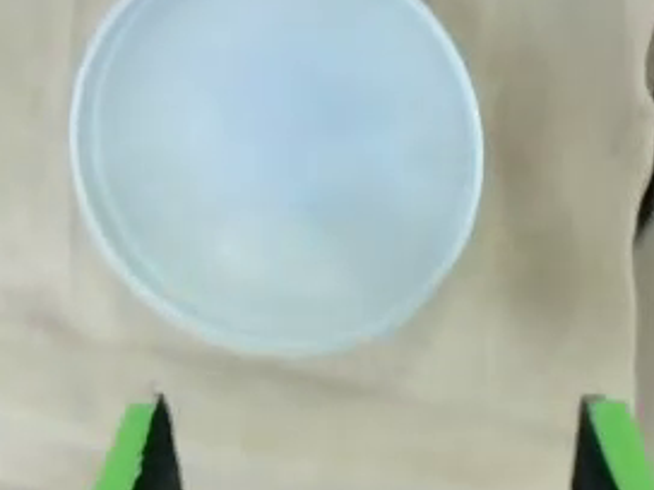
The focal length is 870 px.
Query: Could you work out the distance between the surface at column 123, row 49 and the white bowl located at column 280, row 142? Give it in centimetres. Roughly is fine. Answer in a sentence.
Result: Measured in 3D, the distance from the surface at column 123, row 49 to the white bowl located at column 280, row 142 is 6cm.
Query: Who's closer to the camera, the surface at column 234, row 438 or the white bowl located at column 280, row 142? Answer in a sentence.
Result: Checking the surface at column 234, row 438 against the white bowl located at column 280, row 142, the one with less depth is the white bowl located at column 280, row 142.
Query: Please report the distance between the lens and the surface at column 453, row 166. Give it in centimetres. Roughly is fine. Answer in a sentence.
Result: The range from the camera to the surface at column 453, row 166 is 25cm.
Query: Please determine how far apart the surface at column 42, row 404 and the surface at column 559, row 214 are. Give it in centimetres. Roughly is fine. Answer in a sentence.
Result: The real-world distance between the surface at column 42, row 404 and the surface at column 559, row 214 is approximately 21cm.
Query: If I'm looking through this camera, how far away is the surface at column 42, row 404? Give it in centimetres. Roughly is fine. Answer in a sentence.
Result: From the viewpoint of this photo, the surface at column 42, row 404 is 33cm away.
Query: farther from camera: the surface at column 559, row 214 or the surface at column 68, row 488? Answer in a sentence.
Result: Of the pair the surface at column 559, row 214 and the surface at column 68, row 488, the one farther out is the surface at column 68, row 488.
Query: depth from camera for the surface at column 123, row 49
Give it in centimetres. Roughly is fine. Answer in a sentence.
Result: The estimated depth of the surface at column 123, row 49 from the camera is 25cm.
